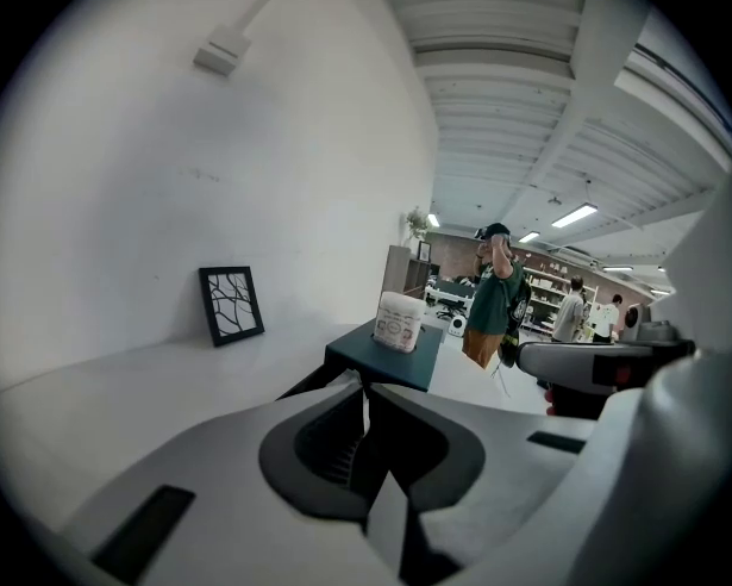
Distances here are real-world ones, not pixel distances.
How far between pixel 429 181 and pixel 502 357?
178.2 centimetres

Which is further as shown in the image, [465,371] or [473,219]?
[473,219]

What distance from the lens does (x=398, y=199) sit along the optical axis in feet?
3.267

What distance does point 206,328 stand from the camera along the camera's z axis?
0.299 m

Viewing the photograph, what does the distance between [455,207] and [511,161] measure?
2374mm

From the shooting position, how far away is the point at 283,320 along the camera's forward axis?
49.6 cm

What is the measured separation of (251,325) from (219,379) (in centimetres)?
14.5

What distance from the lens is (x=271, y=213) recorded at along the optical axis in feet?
1.250

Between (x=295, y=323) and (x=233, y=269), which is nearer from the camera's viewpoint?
(x=233, y=269)

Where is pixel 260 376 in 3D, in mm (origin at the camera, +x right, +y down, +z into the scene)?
(-170, 134, 248)

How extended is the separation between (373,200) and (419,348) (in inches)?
27.49

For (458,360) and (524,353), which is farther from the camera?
(458,360)

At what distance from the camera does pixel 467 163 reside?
7.221 ft

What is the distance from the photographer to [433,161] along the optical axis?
1564 millimetres

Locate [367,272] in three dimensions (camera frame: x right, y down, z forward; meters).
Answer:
(0.006, -0.103, 0.880)

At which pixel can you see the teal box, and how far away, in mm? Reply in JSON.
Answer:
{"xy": [385, 355], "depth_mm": 251}

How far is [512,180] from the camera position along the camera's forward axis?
2.146 m

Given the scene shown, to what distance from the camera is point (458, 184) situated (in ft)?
9.449
